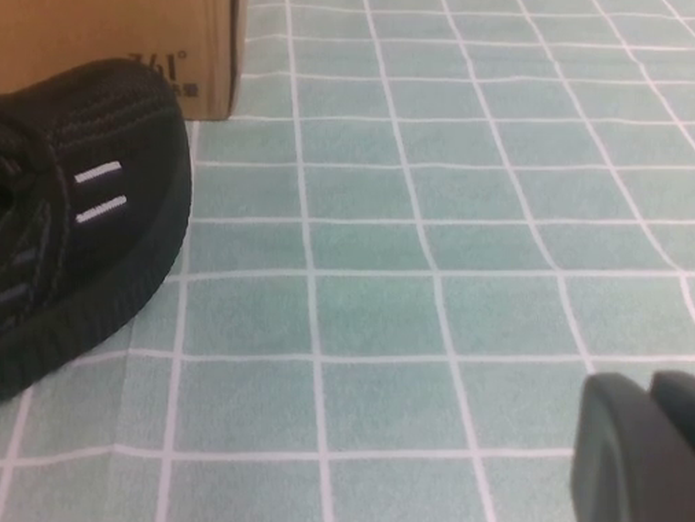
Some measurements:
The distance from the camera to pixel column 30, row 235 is 23 cm.
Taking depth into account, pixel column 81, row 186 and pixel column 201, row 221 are 8 cm apart.
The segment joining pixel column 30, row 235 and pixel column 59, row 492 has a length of 7 cm.
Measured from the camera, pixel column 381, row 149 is 36 cm away.
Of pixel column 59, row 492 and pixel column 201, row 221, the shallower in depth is pixel column 59, row 492.
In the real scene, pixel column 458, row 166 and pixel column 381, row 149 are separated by 3 cm, point to point.
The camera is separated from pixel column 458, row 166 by 36 cm.
